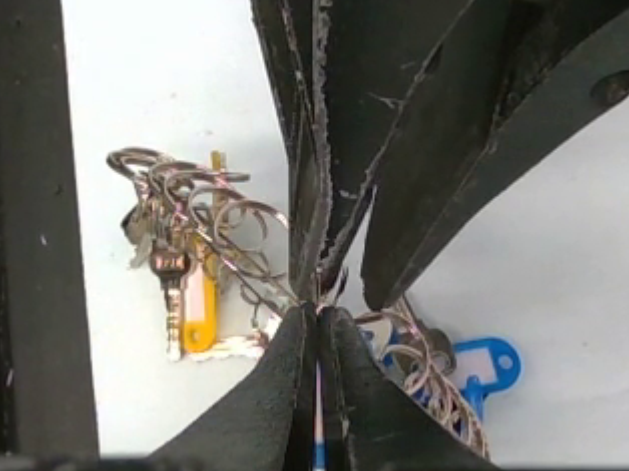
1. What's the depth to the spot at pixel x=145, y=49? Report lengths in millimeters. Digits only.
344
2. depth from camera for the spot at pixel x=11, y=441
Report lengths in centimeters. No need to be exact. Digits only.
31
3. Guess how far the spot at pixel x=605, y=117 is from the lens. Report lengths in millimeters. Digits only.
351
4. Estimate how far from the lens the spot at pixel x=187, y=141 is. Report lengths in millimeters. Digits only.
336
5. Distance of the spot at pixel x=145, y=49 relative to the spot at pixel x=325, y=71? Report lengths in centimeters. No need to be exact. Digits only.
25
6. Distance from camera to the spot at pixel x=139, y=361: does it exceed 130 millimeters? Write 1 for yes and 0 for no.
1
